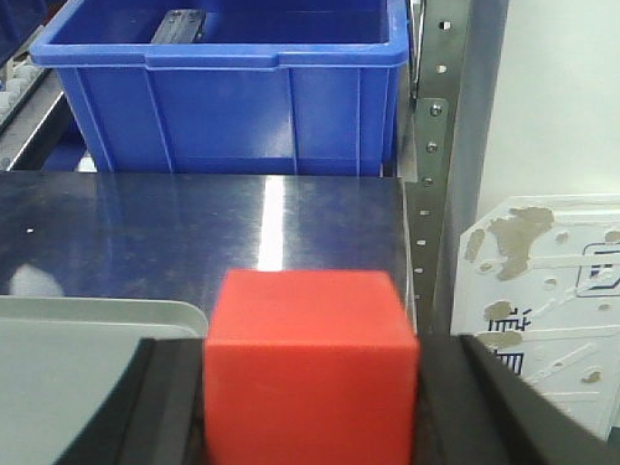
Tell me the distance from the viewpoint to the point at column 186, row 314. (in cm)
45.2 cm
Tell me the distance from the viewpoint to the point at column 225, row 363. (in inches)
3.6 in
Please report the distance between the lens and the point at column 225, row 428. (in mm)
96 mm
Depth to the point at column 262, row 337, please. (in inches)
3.6 in
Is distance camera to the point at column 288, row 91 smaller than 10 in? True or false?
false
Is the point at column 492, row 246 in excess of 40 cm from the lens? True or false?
true
